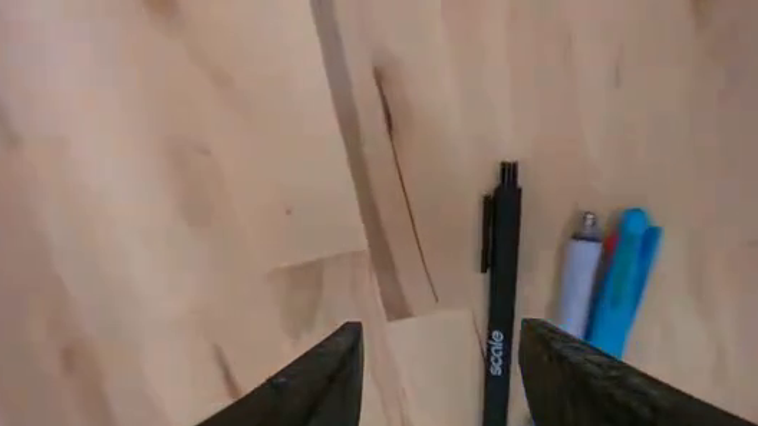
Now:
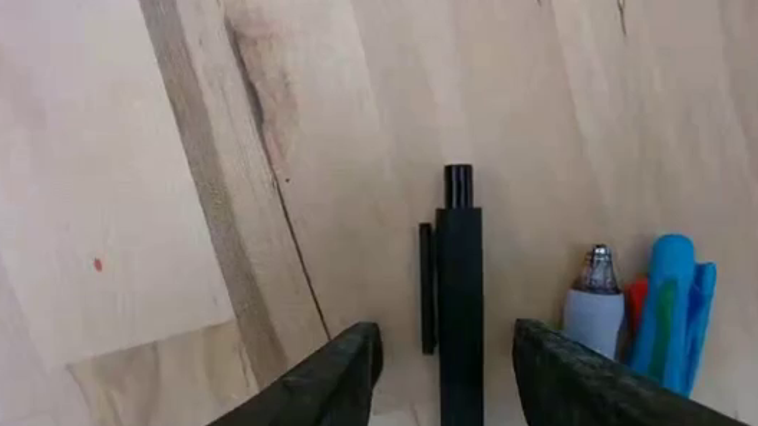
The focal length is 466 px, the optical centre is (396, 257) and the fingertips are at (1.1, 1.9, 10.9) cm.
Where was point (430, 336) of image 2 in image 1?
[485, 262]
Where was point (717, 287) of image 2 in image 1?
[660, 241]
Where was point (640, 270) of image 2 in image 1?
[613, 227]
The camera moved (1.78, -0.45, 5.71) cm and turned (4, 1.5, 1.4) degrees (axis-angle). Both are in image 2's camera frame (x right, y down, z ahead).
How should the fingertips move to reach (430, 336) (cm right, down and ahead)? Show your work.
Match in image 1: (485, 262)
Lens distortion: small
With the camera's turn undone = (485, 262) rotated by (-4, -1.5, -1.4) degrees = (473, 292)
Parallax in y = 292 - 336 = -44 px
Pixels from centre = 292 - 257 = 35 px
Depth = (focal length × move down - pixels from centre × move ahead) / parallax = (466 × (-0.45) - 35 × 5.71) / (-44) = (-209.7 - 199.85) / (-44) = -409.55 / (-44) = 9.3 cm
Right of the camera = (x - centre x) × depth / focal length = (430 - 396) × 9.3 / 466 = 0.7 cm
Down from the camera = (y - centre y) × depth / focal length = (336 - 257) × 9.3 / 466 = 1.6 cm
Offset = (right, down, depth) - fingertips = (0.7, 1.6, 9.3) - (1.1, 1.9, 10.9) = (-0.4, -0.3, -1.6) cm
Would closing now pinch that exact spot? yes
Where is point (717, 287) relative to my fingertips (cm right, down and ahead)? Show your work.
Match in image 1: (660, 241)
Lens distortion: small
With the camera's turn undone = (660, 241) rotated by (-4, -1.5, -1.4) degrees = (644, 267)
Parallax in x = 644 - 717 = -73 px
Pixels from centre = 644 - 396 = 248 px
Depth = (focal length × move right - pixels from centre × move ahead) / parallax = (466 × 1.78 - 248 × 5.71) / (-73) = (829.48 - 1416.08) / (-73) = -586.6 / (-73) = 8.0 cm
Right of the camera = (x - centre x) × depth / focal length = (717 - 396) × 8.0 / 466 = 5.5 cm
Down from the camera = (y - centre y) × depth / focal length = (287 - 257) × 8.0 / 466 = 0.5 cm
Offset = (right, down, depth) - fingertips = (5.5, 0.5, 8.0) - (1.1, 1.9, 10.9) = (4.4, -1.4, -2.9) cm
Would closing now pinch that exact spot? no
